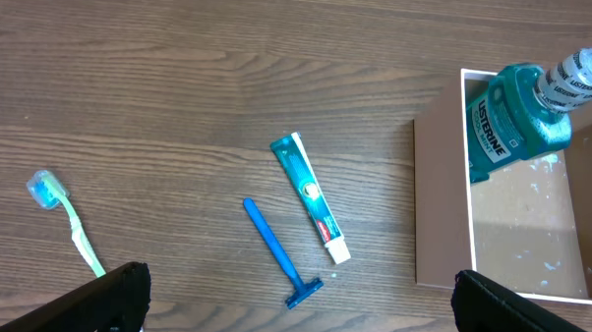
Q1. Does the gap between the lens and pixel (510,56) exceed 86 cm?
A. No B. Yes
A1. A

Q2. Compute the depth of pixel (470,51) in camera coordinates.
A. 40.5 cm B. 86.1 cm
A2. A

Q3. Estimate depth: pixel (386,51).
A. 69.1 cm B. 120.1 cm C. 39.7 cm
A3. C

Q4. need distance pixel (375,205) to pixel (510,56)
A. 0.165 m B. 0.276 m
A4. B

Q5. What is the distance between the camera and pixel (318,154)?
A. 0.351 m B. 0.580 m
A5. A

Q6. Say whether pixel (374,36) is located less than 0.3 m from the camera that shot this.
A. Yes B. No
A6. B

